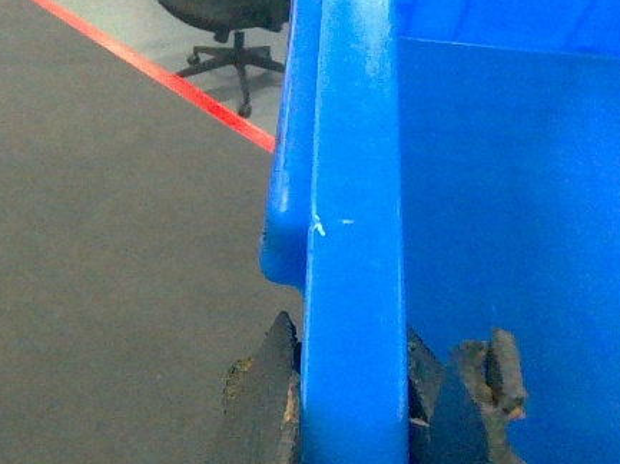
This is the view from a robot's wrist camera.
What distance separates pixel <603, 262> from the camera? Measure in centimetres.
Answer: 27.5 centimeters
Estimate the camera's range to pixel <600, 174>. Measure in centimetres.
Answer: 29.5 centimeters
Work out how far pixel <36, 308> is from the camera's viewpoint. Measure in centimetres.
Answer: 45.6 centimeters
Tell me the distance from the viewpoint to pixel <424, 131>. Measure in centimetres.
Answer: 29.6 centimeters
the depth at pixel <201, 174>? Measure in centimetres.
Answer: 64.1 centimeters
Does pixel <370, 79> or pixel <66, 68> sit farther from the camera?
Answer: Pixel <66, 68>
